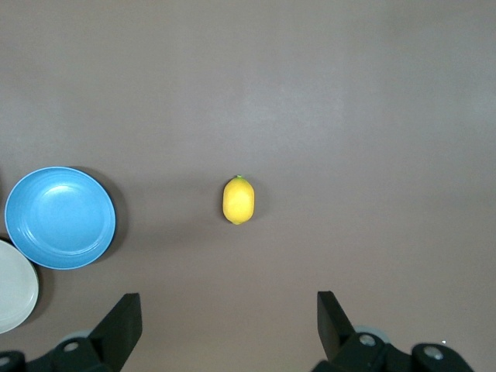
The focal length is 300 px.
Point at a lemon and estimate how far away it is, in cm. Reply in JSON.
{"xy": [239, 200], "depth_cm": 54.0}
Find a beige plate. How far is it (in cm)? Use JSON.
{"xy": [15, 286], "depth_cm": 57.7}
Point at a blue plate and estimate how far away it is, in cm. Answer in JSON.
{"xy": [60, 218], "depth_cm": 57.0}
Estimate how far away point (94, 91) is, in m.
0.554
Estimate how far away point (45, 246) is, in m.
0.570
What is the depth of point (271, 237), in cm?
61.5
